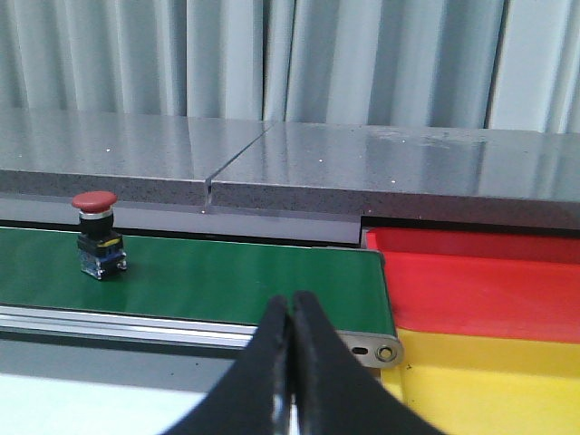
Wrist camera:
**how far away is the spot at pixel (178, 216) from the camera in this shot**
0.669 metres.

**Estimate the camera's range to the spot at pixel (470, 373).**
0.399 metres.

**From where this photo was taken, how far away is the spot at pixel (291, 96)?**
1.217 metres.

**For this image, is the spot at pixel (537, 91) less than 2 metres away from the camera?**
Yes.

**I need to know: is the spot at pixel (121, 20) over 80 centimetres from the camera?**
Yes.

